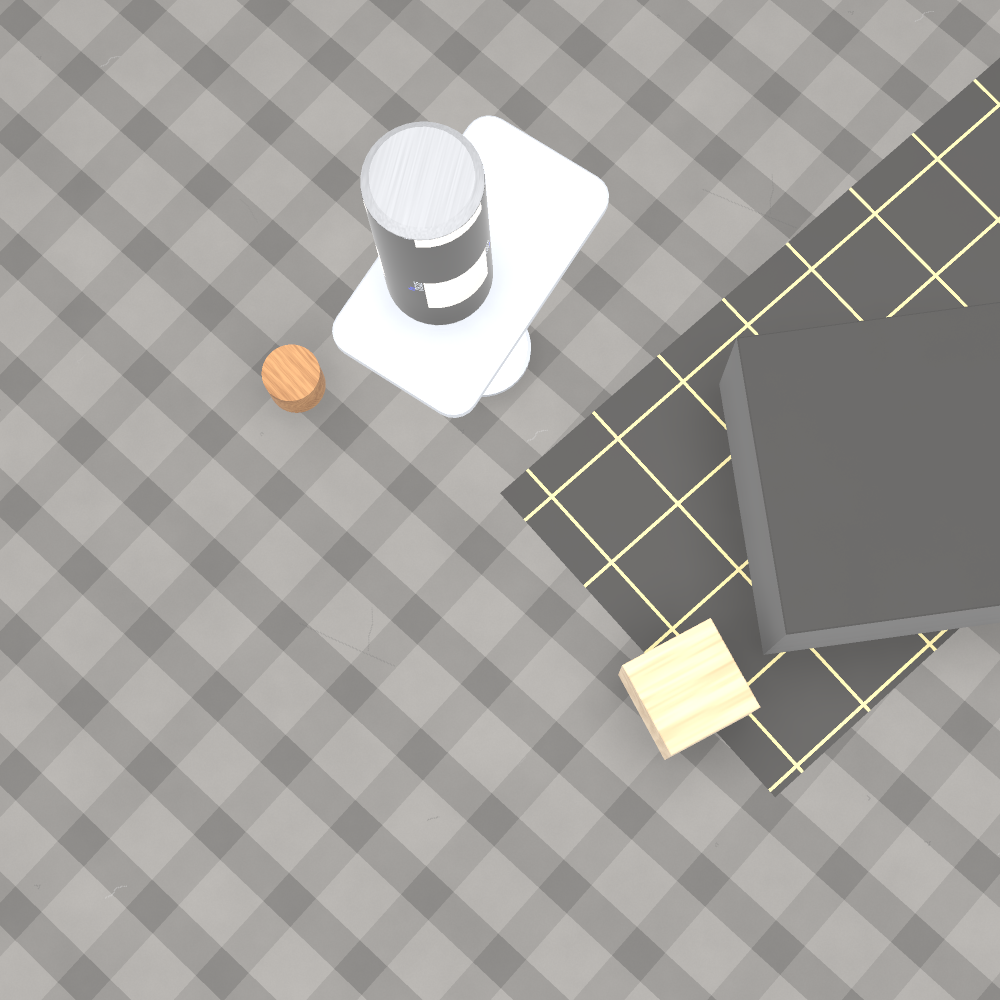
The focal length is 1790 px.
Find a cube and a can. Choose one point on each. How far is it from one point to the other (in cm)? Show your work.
Cube: at (687, 688), depth ≈ 95.3 cm
Can: at (429, 221), depth ≈ 75.4 cm
Gap across the image ≈ 25.3 cm
Depth gap = 95.3 - 75.4 = 19.9 cm
Total distance = sqrt(gap across the image^2 + depth gap^2) = sqrt(25.3^2 + 19.9^2) = 32.2 cm
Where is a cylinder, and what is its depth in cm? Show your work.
Location: (293, 378)
Opposite edges: (278, 348), (309, 409)
Size in pixels = sqrt((309 - 278)^2 + (409 - 348)^2) = 68 px
True size ≈ 4.0 cm
Distance = focal length * true size / size in pixels = 1790 * 4.0 / 68 = 105.3 cm
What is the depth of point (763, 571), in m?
0.964
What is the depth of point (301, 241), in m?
1.063
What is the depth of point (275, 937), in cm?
98.6
